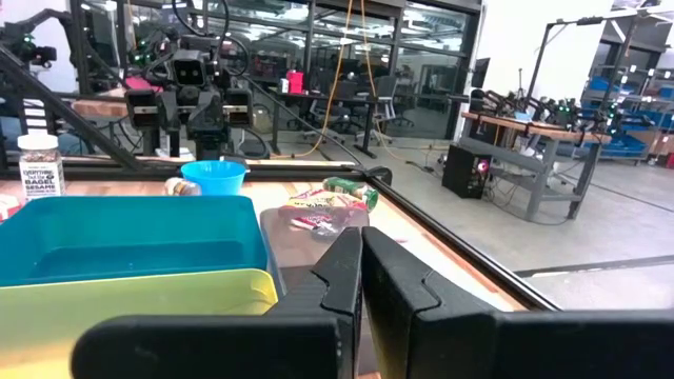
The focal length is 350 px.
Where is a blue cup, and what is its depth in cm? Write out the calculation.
Position in the image: (223, 179)
Endpoints: (184, 178), (243, 178)
Apparent span = 243 - 184 = 59 px
True span ≈ 10.2 cm
Distance = focal length × true span / apparent span = 350 × 10.2 / 59 = 60.5 cm
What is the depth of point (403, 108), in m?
5.275
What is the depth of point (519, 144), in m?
3.351
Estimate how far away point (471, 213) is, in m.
3.095
